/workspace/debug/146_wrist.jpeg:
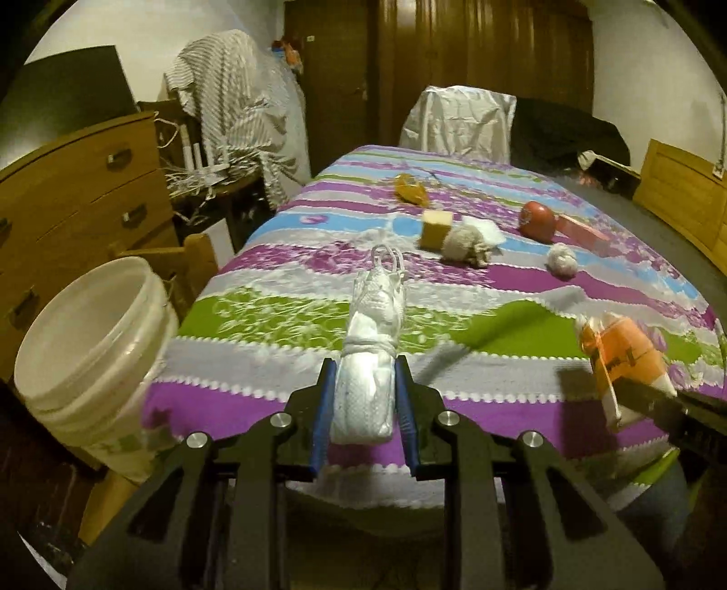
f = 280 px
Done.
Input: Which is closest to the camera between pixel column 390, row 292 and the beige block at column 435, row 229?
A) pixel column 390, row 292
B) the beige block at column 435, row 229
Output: A)
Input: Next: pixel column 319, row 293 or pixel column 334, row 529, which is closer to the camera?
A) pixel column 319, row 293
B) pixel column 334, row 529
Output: B)
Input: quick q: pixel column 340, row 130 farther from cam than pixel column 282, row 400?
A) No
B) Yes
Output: B)
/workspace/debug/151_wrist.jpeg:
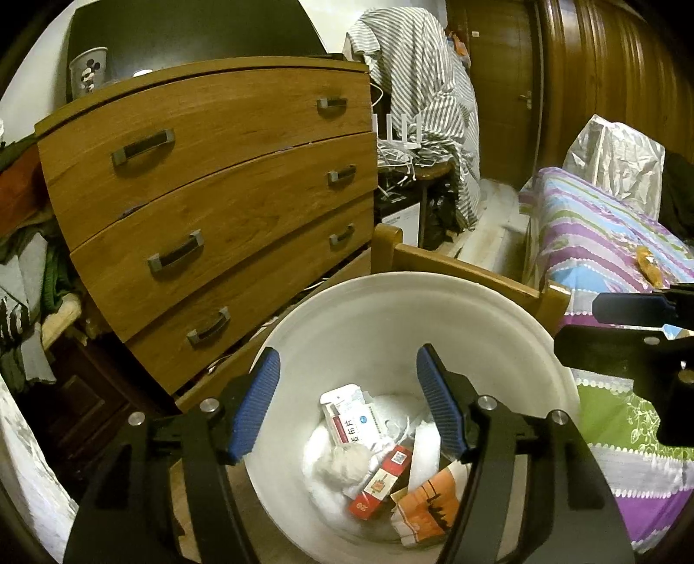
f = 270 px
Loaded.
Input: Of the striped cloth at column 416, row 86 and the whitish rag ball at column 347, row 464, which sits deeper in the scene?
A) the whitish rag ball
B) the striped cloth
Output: B)
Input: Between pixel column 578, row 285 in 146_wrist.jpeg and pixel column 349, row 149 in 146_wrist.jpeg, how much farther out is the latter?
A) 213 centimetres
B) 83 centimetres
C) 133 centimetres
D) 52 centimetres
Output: A)
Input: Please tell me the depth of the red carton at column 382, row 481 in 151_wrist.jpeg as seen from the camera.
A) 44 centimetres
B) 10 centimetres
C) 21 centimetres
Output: C)
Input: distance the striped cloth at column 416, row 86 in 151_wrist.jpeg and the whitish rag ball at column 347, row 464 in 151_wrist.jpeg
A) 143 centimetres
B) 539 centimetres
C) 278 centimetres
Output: A)
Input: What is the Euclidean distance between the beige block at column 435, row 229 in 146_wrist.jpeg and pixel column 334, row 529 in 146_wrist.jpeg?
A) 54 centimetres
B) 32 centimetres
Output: B)
